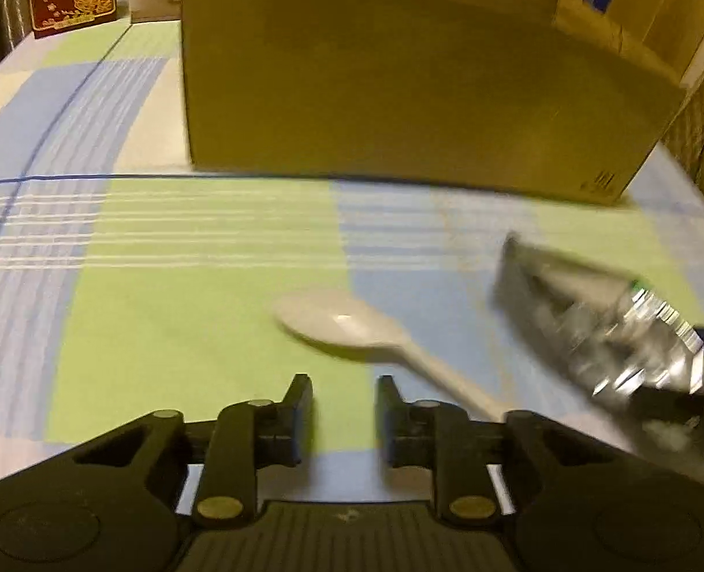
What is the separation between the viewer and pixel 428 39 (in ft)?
0.648

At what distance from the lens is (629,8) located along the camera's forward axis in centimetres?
58.8

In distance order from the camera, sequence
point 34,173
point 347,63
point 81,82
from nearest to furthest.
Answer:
point 347,63, point 34,173, point 81,82

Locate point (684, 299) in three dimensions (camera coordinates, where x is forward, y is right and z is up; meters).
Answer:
(0.278, 0.275, -0.012)

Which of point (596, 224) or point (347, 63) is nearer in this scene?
point (347, 63)

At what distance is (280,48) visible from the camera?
196 mm

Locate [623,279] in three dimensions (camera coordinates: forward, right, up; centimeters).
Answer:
(18.0, 13.2, 0.3)

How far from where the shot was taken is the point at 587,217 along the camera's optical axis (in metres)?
0.310

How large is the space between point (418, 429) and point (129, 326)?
15.1 cm

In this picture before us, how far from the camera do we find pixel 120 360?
0.176 m

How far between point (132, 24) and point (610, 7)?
32.21 inches

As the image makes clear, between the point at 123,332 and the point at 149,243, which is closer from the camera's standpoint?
the point at 123,332

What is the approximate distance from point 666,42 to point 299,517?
3.592 feet

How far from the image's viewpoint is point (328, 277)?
228 mm

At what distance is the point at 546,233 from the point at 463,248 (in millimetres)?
77

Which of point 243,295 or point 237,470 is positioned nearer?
point 237,470

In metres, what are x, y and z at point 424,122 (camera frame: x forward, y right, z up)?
(0.244, 0.044, 0.098)

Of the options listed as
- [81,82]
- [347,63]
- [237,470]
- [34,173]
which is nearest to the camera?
[237,470]

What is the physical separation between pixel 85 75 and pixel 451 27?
0.323m

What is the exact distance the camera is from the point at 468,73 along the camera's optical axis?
0.216 m

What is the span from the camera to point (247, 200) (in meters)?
0.251

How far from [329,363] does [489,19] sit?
0.194 meters

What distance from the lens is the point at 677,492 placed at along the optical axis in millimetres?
52
